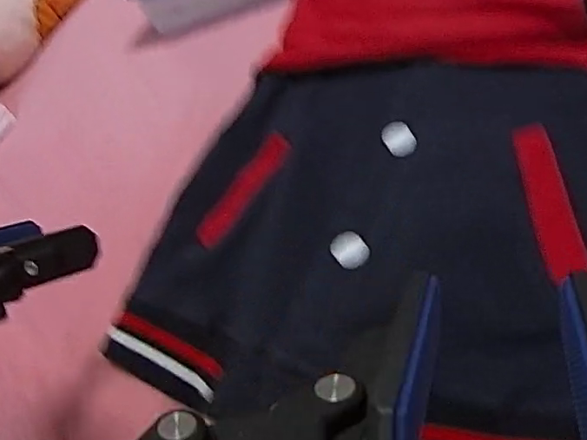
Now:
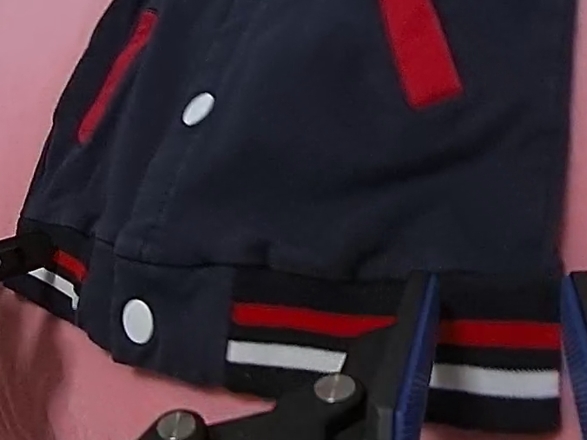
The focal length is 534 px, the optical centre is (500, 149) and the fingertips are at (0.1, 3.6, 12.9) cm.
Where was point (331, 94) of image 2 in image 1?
[485, 265]
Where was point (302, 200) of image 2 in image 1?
[463, 349]
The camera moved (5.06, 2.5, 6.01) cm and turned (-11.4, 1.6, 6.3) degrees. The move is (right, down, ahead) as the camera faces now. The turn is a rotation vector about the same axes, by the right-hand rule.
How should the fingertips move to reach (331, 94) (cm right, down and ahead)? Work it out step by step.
Match in image 1: (485, 265)
Lens distortion: small
Without the rotation = (485, 265) rotated by (11.4, -1.6, -6.3) degrees = (477, 159)
Shift in x = 477 - 331 = 146 px
Pixels from centre = 477 - 500 = -23 px
Depth = (focal length · move right - pixels from centre · move ahead) / shift = (534 · 5.06 - (-23) · 6.01) / 146 = (2702.04 - (-138.23)) / 146 = 2840.27 / 146 = 19.5 cm
Right of the camera ≈ -6.4 cm
Down from the camera ≈ -2.1 cm
From the fingertips = (right, down, depth) - fingertips = (-6.4, -2.1, 19.5) - (0.1, 3.6, 12.9) = (-6.5, -5.7, 6.6) cm
Between the fingers? no
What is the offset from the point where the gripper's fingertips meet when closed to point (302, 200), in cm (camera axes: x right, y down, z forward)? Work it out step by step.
Match in image 1: (463, 349)
Lens distortion: small
Without the rotation = (463, 349) rotated by (11.4, -1.6, -6.3) degrees = (466, 239)
Shift in x = 466 - 302 = 164 px
Pixels from centre = 466 - 500 = -34 px
Depth = (focal length · move right - pixels from centre · move ahead) / shift = (534 · 5.06 - (-34) · 6.01) / 164 = (2702.04 - (-204.34)) / 164 = 2906.38 / 164 = 17.7 cm
Right of the camera ≈ -6.9 cm
Down from the camera ≈ 1.8 cm
From the fingertips = (right, down, depth) - fingertips = (-6.9, 1.8, 17.7) - (0.1, 3.6, 12.9) = (-7.0, -1.8, 4.8) cm
Between the fingers? no
